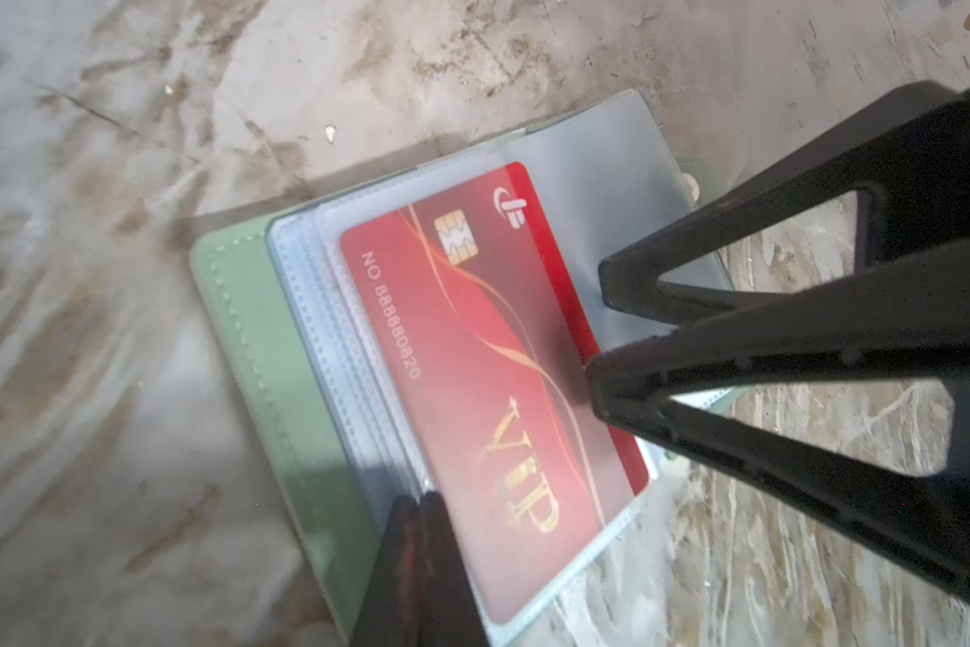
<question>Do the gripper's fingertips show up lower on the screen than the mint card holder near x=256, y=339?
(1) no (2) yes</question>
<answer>2</answer>
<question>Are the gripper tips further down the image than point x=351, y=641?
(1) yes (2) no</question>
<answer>2</answer>
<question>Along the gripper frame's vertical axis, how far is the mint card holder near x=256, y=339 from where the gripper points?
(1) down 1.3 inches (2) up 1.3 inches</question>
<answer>2</answer>
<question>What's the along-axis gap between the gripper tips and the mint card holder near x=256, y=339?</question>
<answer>0.6 inches</answer>
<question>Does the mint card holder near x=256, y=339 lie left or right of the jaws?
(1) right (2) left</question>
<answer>2</answer>
